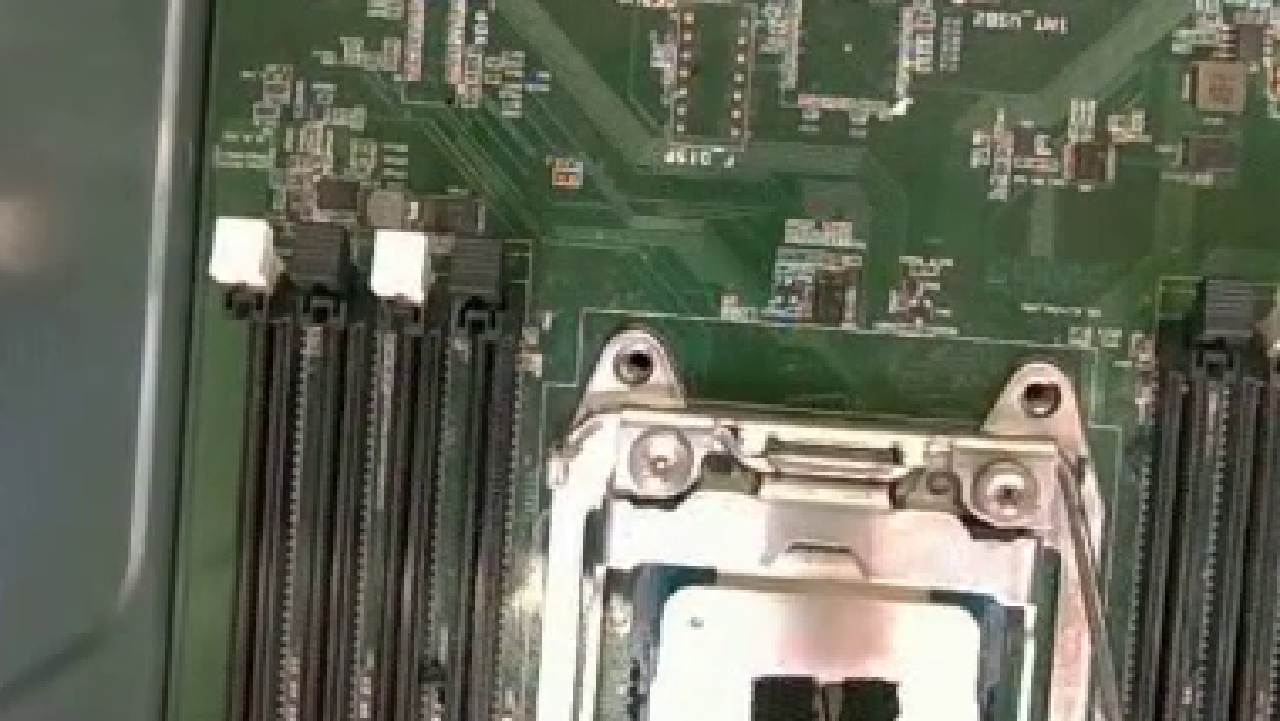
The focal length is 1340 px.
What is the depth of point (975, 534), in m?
0.178
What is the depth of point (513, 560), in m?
0.184
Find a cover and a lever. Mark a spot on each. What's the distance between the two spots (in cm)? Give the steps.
Cover: at (813, 469), depth ≈ 17.9 cm
Lever: at (1099, 628), depth ≈ 18.2 cm
Offset in the image plane ≈ 4.5 cm
Depth offset = 18.2 - 17.9 = 0.3 cm
Straight-line distance = √(offset in the image plane² + depth offset²) = √(4.5² + 0.3²) = 4.5 cm
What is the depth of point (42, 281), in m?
0.153
